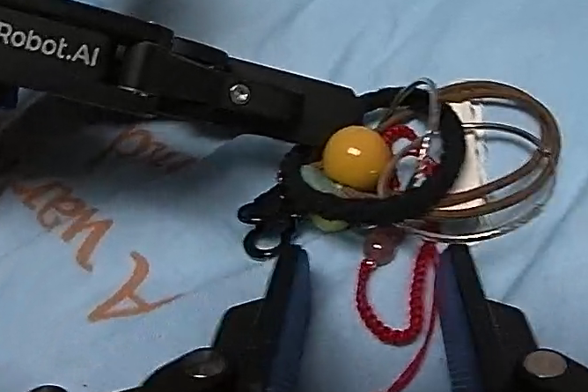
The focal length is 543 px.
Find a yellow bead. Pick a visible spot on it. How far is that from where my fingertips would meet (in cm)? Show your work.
Where the fingertips would meet: at (373, 272), depth ≈ 12.9 cm
Yellow bead: at (355, 154), depth ≈ 13.2 cm
Forward = object depth - fingertip depth = 13.2 - 12.9 = 0.3 cm
Right of the fingertips ≈ -0.4 cm
Down from the fingertips ≈ -2.9 cm
Total distance = √(forward² + right² + down²) = √(0.3² + (-0.4)² + (-2.9)²) = 2.9 cm
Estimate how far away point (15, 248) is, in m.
0.120
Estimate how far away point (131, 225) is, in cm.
12.9
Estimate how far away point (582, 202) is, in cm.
11.1
